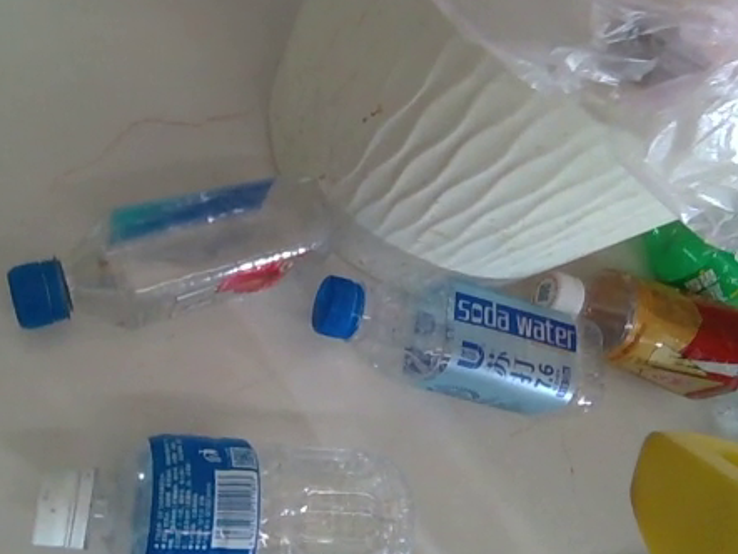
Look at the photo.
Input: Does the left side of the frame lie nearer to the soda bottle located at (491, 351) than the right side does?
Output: No
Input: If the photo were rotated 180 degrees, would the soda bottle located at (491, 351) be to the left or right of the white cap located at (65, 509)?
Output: Left
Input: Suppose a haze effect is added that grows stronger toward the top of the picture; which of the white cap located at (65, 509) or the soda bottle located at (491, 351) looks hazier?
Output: The soda bottle
